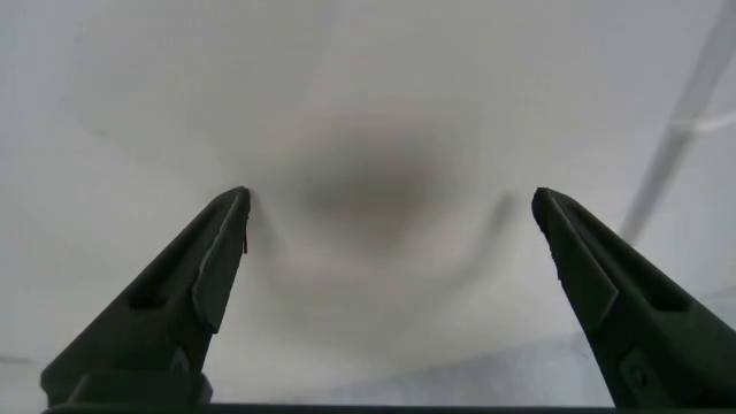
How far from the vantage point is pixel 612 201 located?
7.27 inches
